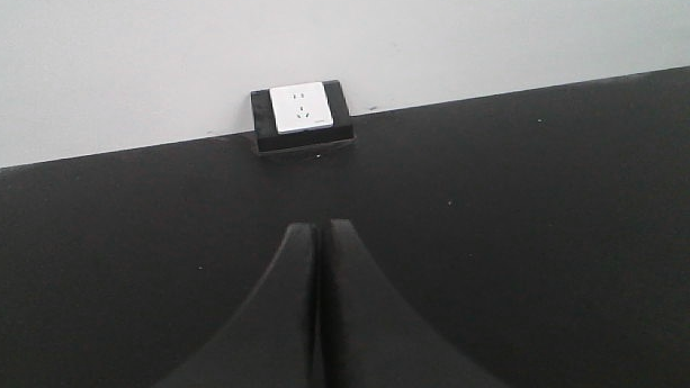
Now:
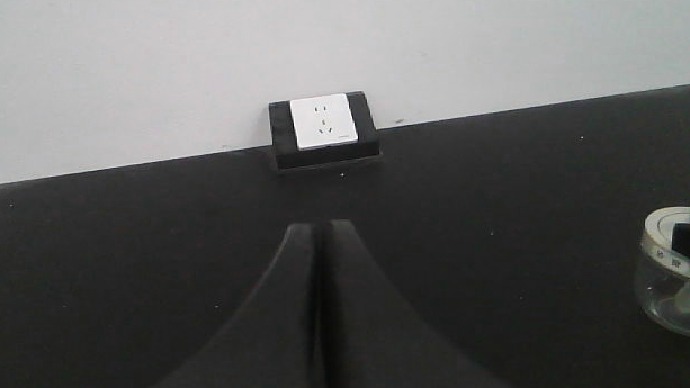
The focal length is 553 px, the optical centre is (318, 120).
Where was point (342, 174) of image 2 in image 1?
[318, 156]
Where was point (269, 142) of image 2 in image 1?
[251, 127]
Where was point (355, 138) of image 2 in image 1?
[330, 123]
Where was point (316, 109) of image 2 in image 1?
[295, 96]
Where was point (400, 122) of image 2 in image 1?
[373, 108]
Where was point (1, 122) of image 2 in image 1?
out of view
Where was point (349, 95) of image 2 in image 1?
[325, 83]
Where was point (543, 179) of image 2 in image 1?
[500, 157]
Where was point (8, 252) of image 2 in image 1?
[8, 227]
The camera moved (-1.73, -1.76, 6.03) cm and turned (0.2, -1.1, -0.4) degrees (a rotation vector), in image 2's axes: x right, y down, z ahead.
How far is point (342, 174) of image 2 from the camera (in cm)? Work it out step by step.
Match in image 1: (318, 156)
Lens distortion: small
Without the rotation = (318, 156) rotated by (-0.2, 1.1, 0.4) degrees = (328, 158)
Disparity in y = 158 - 174 = -16 px
Pixels from centre = 158 - 120 = 38 px
Depth = (focal length · move down - pixels from centre · move ahead) / disparity = (553 · (-1.76) - 38 · 6.03) / (-16) = (-973.28 - 229.14) / (-16) = -1202.42 / (-16) = 75.2 cm
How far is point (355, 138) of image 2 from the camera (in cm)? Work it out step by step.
Match in image 1: (330, 123)
Lens distortion: small
Without the rotation = (330, 123) rotated by (-0.2, 1.1, 0.4) degrees = (341, 125)
Disparity in x = 341 - 355 = -14 px
Pixels from centre = 341 - 318 = 23 px
Depth = (focal length · move right - pixels from centre · move ahead) / disparity = (553 · (-1.73) - 23 · 6.03) / (-14) = (-956.69 - 138.69) / (-14) = -1095.38 / (-14) = 78.2 cm
